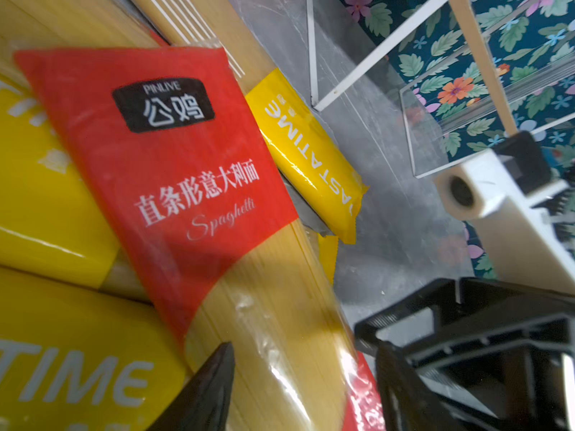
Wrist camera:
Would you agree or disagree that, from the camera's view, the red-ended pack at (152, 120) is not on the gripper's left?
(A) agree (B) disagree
B
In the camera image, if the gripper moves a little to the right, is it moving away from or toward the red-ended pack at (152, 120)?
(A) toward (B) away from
B
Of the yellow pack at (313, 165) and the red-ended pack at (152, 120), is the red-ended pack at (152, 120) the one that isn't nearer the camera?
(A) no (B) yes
A
